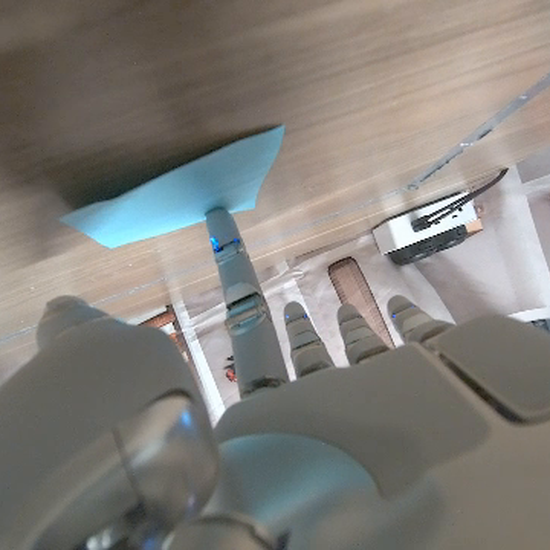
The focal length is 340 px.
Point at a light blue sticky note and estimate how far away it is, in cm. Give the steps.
Pixel: (165, 205)
Edge pixels: (93, 239), (272, 162)
Apparent span = sqrt((272 - 93)**2 + (239 - 162)**2) = 195 px
True span ~ 8.1 cm
Depth = focal length * true span / apparent span = 340 * 8.1 / 195 = 14.1 cm
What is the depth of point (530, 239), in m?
0.573
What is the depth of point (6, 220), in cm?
10.6
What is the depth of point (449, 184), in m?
0.409
